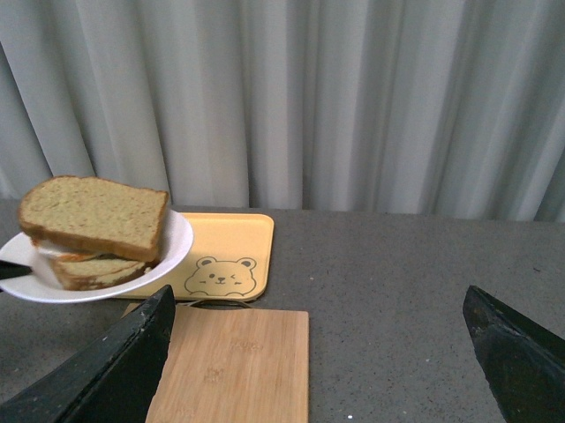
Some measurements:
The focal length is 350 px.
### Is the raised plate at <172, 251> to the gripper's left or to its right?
Left.

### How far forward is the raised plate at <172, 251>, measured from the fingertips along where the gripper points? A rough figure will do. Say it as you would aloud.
Ten inches.

